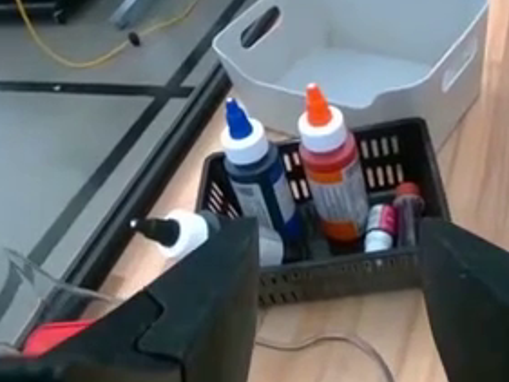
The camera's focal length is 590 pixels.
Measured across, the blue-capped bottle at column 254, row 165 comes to 3.2 centimetres.
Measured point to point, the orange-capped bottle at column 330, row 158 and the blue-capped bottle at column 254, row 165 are 4.7 centimetres apart.
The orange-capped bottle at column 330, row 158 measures 3.3 centimetres across.
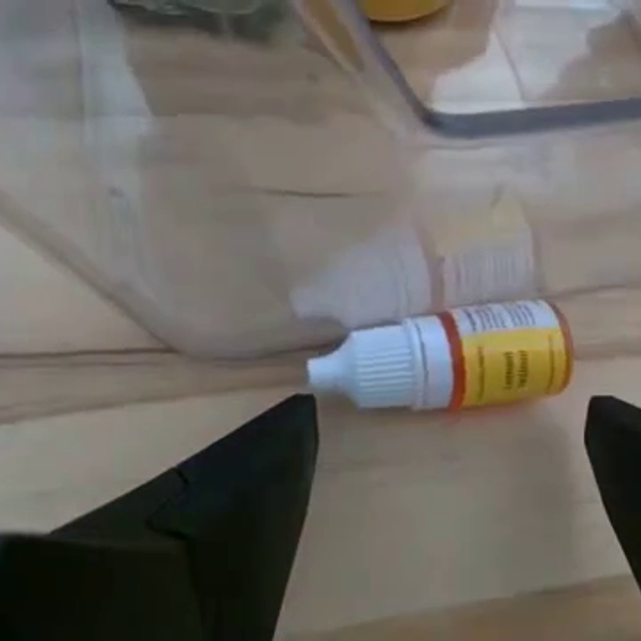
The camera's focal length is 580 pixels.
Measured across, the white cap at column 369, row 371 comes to 1.4 centimetres.
